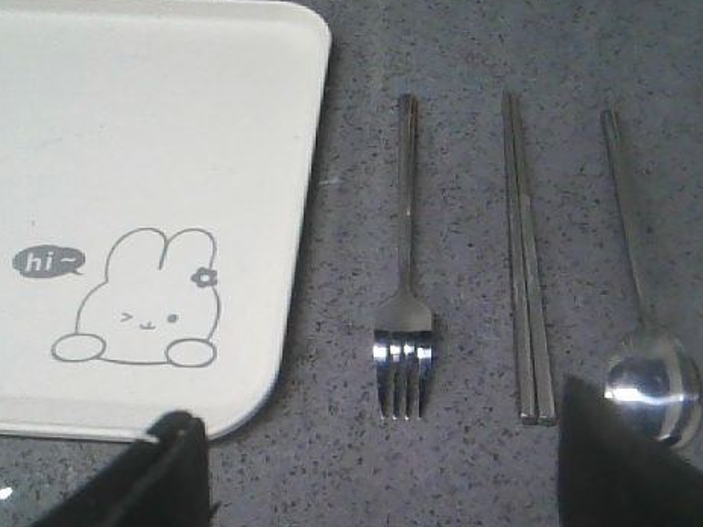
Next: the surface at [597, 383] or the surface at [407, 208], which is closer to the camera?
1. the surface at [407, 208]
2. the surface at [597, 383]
2. the surface at [597, 383]
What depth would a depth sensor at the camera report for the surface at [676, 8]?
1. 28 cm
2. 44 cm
2. 44 cm
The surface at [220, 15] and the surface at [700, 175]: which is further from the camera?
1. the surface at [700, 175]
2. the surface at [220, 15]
2. the surface at [220, 15]
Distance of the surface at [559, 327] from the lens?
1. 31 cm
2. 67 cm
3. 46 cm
1. 31 cm
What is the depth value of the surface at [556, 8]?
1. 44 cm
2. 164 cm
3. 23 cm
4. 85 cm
1. 44 cm
